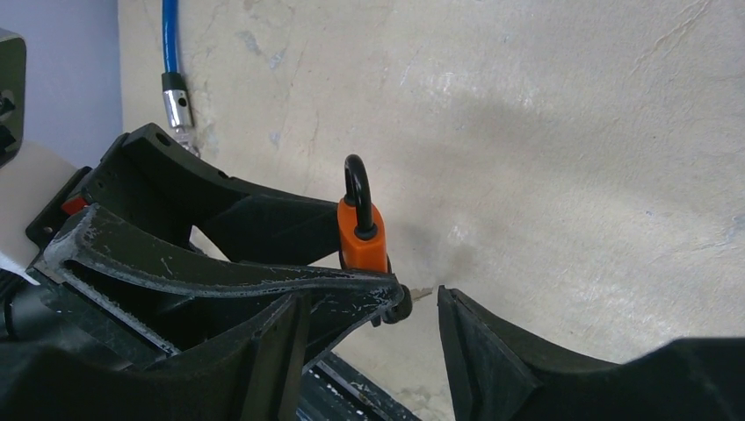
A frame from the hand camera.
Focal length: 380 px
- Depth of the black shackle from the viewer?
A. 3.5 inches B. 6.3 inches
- B. 6.3 inches
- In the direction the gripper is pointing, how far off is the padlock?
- 0.7 inches.
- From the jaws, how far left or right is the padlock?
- 0.2 inches to the left.
